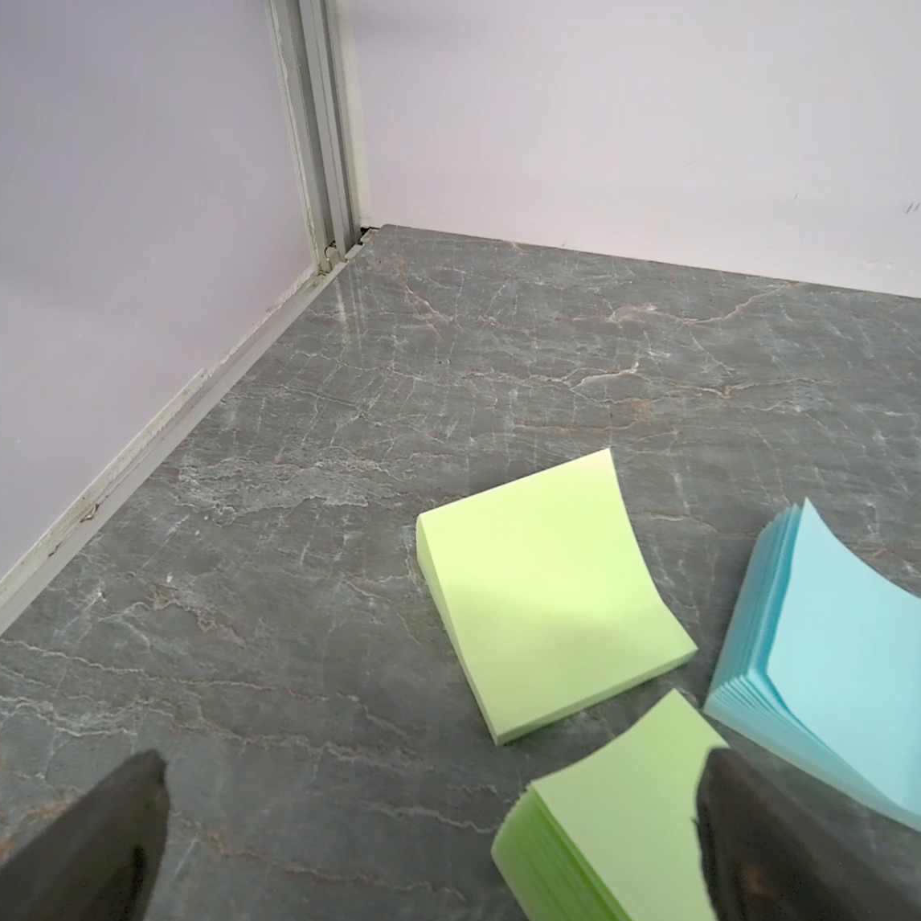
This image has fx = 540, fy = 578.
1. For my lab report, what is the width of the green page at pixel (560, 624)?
7.7cm
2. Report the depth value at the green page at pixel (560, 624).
Roughly 19.2cm.
